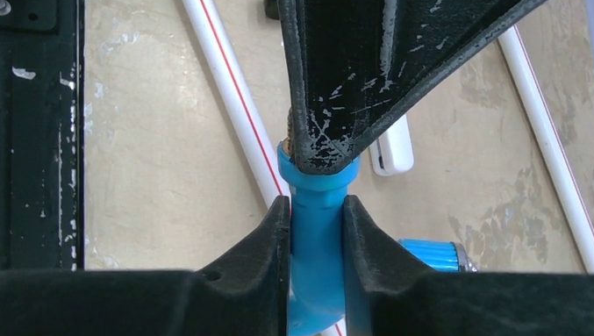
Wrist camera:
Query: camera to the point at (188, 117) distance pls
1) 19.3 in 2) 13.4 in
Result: 2)
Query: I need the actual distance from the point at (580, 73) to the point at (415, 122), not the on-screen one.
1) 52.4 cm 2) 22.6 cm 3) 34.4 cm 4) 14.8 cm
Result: 3)
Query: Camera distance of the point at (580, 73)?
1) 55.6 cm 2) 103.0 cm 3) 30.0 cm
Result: 1)
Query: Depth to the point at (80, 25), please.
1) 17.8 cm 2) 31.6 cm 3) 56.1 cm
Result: 2)
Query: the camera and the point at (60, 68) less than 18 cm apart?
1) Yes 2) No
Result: 2)
